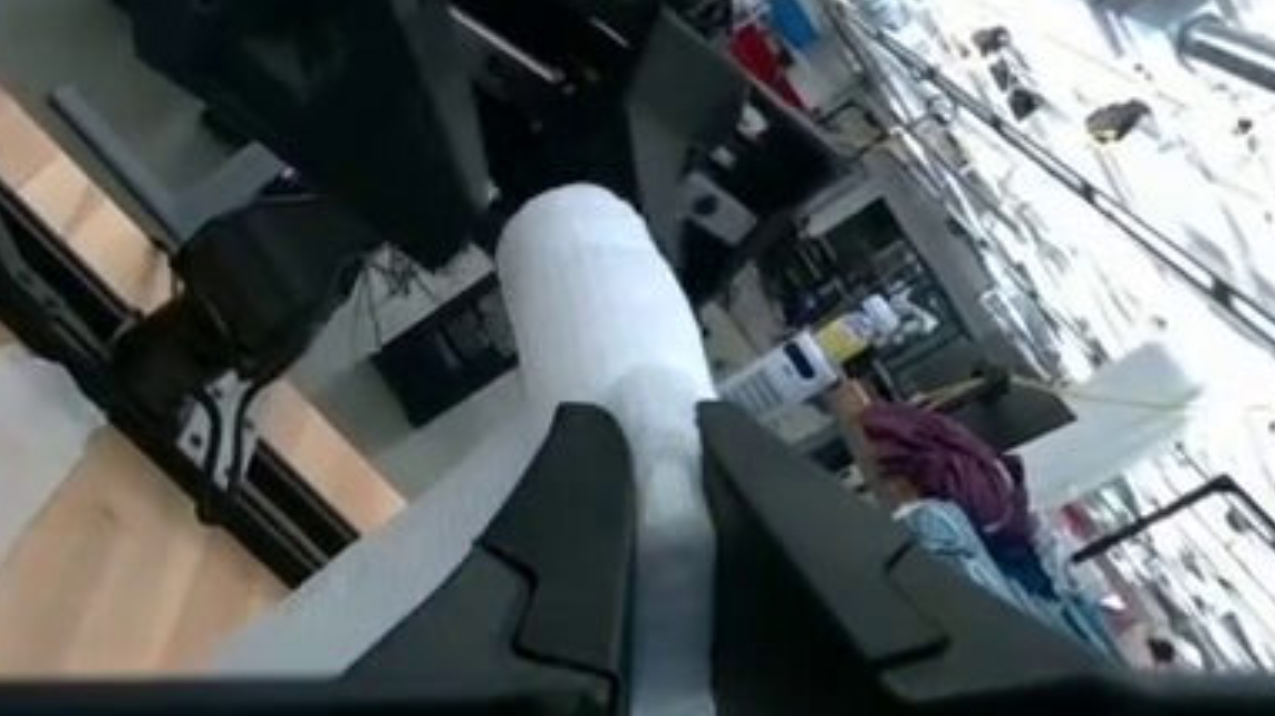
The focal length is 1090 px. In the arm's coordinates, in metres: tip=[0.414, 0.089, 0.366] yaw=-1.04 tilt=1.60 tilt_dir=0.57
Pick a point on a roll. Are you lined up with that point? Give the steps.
Roll: at (590, 316)
Where the gripper would land if lowered straight down: below the picture
Error right in the picture: about -0.011 m
Error up in the picture: about 0.016 m
Picture right, in the arm's axes = (cos(yaw), sin(yaw)) = (cos(-1.04), sin(-1.04)) = (0.506, -0.862)
Picture up, in the arm's axes = (-sin(yaw), cos(yaw)) = (0.862, 0.506)
Move = error right * picture right + error up * picture up = -0.011 * (0.506, -0.862) + 0.016 * (0.862, 0.506) = (0.008, 0.018) m
New position = tip + move = (0.414, 0.089) + (0.008, 0.018) = (0.422, 0.107) m
Distance to move = sqrt(0.008^2 + 0.018^2) = 0.01970 m
Lined up (within 0.02 m)? 0.01970 < 0.02, so yes
